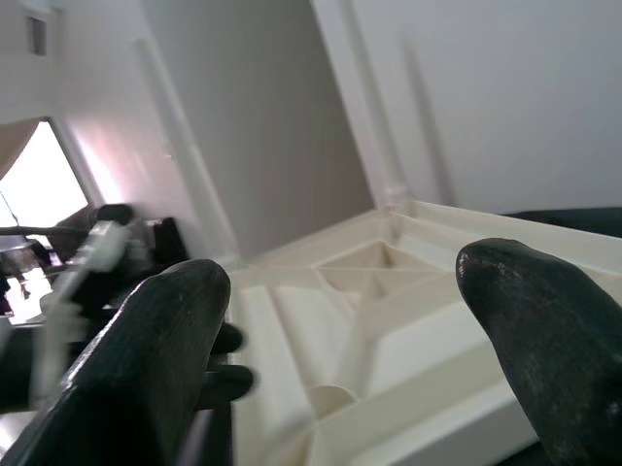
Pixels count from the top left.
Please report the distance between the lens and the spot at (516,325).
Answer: 76 millimetres
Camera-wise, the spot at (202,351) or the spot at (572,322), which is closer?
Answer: The spot at (572,322)
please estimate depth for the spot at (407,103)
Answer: 716 millimetres
